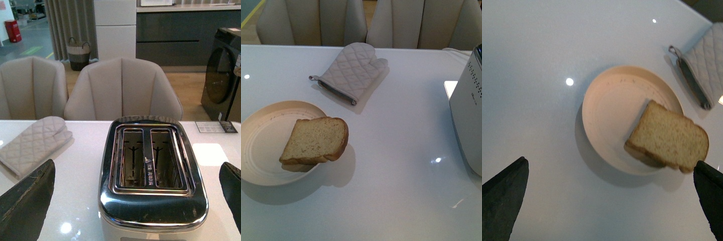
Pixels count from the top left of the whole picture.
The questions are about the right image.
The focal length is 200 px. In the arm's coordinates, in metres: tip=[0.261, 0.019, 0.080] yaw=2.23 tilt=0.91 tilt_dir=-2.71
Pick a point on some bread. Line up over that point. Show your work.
Bread: at (669, 137)
Where the gripper would land: (549, 185)
Offset right in the picture ≈ 0.204 m
Offset up in the picture ≈ 0.090 m
Picture right, in the arm's axes = (cos(yaw), sin(yaw)) = (cos(2.23), sin(2.23)) = (-0.612, 0.790)
Picture up, in the arm's axes = (-sin(yaw), cos(yaw)) = (-0.790, -0.612)
Move = offset right × picture right + offset up × picture up = 0.204 × (-0.612, 0.790) + 0.090 × (-0.790, -0.612) = (-0.196, 0.106) m
Goal = tip + move = (0.261, 0.019) + (-0.196, 0.106) = (0.065, 0.125) m
Length of the move = √((-0.196)² + 0.106²) = 0.223 m
Lined up already (within 0.02 m)? 0.223 ≥ 0.02, so no
